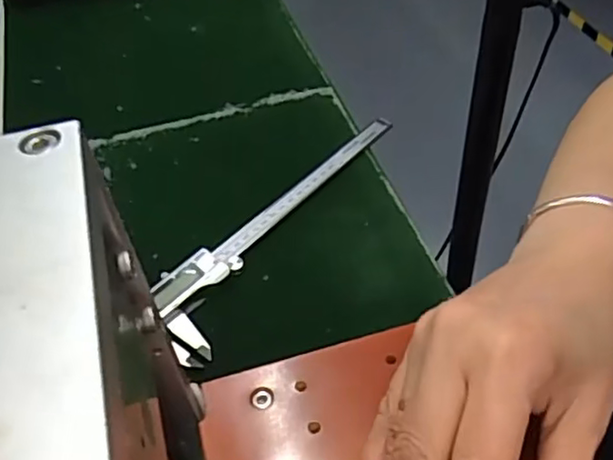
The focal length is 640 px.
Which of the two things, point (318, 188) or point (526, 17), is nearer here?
point (318, 188)

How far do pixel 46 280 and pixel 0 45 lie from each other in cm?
65.7

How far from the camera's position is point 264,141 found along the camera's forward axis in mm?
585

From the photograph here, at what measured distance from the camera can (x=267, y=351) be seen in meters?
0.417

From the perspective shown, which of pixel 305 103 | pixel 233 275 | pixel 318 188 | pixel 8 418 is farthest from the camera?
pixel 305 103

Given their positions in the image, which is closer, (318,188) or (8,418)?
(8,418)

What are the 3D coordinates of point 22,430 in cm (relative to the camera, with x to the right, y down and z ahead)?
(-4.8, 3.4, 10.9)

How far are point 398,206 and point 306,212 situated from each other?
2.81 inches

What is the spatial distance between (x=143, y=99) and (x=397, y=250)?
0.331 m

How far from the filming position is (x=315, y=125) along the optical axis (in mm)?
592

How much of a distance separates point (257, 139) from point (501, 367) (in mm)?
425

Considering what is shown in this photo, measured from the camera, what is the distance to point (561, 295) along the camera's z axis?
0.708 ft

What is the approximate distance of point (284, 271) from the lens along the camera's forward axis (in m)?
0.458

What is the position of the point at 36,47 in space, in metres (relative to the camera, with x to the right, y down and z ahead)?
(-0.270, -0.180, 0.686)

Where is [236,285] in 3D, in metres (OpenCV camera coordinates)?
(-0.048, 0.040, 0.451)

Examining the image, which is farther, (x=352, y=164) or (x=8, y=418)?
(x=352, y=164)

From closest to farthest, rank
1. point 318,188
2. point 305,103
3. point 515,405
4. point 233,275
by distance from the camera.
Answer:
point 515,405
point 233,275
point 318,188
point 305,103

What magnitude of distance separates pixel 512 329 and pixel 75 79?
1.883ft

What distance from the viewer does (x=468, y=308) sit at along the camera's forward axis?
0.685 ft

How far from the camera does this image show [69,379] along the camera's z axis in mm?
115

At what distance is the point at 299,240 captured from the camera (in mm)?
477

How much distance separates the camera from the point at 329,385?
26.4 centimetres

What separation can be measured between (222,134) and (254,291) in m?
0.189
